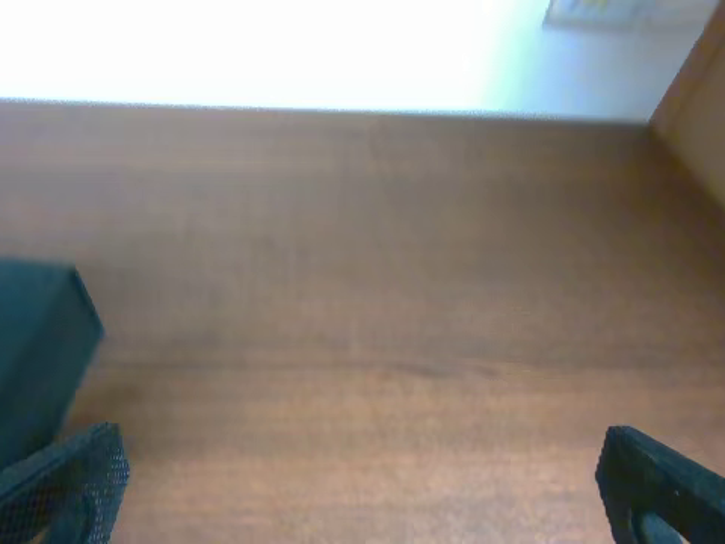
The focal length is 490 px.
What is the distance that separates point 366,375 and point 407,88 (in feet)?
1.43

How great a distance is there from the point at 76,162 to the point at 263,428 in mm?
393

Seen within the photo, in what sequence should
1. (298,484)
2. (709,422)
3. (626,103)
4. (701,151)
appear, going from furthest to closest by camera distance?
(626,103)
(701,151)
(709,422)
(298,484)

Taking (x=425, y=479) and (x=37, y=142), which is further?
(x=37, y=142)

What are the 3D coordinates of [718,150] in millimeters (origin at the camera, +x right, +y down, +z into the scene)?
(474, -162, 648)

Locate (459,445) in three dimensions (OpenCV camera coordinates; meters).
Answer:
(0.075, 0.133, 0.376)

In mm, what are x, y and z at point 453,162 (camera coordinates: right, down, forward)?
(117, -141, 630)

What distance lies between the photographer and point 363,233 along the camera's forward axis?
522 mm

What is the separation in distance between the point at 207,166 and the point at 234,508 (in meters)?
0.38

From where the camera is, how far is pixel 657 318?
48.6 centimetres

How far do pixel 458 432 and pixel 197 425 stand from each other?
0.653ft

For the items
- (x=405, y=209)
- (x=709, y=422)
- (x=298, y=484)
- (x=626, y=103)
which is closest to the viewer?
(x=298, y=484)

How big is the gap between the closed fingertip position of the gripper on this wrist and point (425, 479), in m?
0.29

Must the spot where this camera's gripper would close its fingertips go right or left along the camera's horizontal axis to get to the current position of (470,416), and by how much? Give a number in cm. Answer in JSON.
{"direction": "right", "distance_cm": 8.7}

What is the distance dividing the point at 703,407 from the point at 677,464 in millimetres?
435

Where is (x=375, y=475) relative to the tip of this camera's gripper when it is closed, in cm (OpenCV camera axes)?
(1.0, 11.2, 25.8)

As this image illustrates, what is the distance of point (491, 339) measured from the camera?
44.6cm

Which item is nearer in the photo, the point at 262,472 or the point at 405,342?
the point at 262,472

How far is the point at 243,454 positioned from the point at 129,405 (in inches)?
3.82

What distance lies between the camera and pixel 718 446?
0.40 meters

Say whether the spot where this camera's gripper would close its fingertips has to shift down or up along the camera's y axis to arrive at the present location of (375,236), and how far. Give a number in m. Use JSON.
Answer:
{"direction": "up", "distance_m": 0.072}

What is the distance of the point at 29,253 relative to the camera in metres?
0.46

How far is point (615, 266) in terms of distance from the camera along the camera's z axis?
529mm

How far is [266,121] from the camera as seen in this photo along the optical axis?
0.65m

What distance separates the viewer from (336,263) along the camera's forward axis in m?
0.49

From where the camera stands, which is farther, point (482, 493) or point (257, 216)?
point (257, 216)

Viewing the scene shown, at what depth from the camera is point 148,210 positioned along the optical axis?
1.675ft
